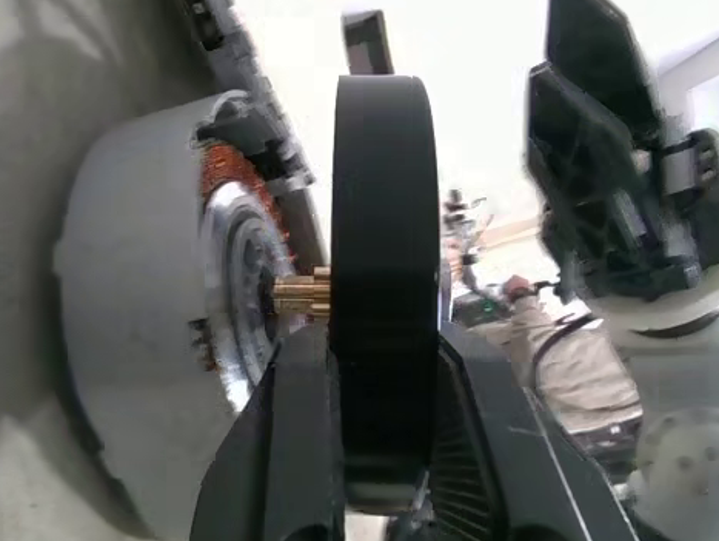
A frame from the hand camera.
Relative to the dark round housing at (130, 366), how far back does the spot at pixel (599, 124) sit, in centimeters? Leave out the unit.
7.1

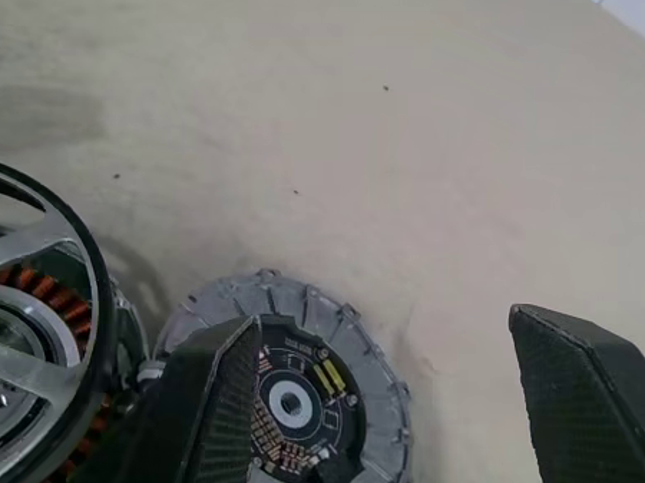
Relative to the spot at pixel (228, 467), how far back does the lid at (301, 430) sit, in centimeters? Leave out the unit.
10.0

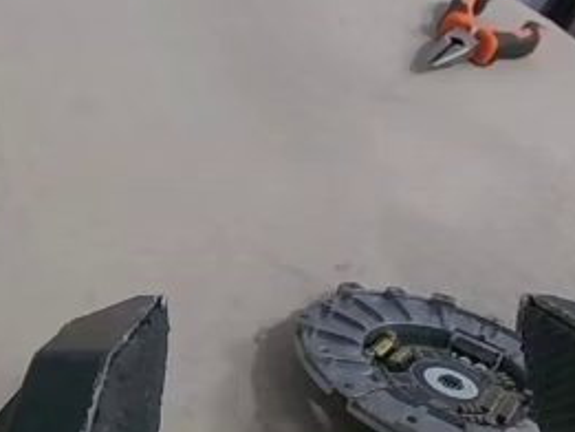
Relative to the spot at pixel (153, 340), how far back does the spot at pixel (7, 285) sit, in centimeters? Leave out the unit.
11.9

